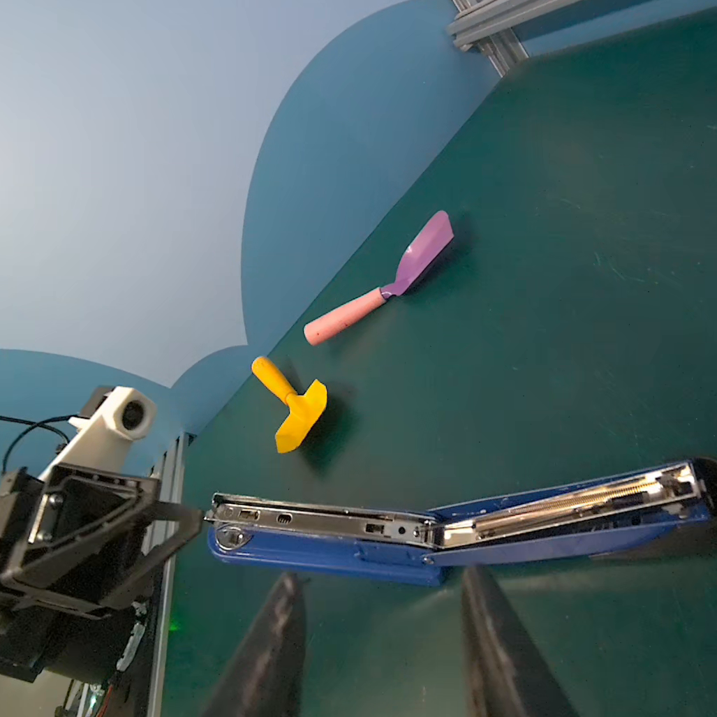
**Question:** From the wrist camera view, how far is the pink handle from the fingertips in millimetres?
**Answer:** 424 mm

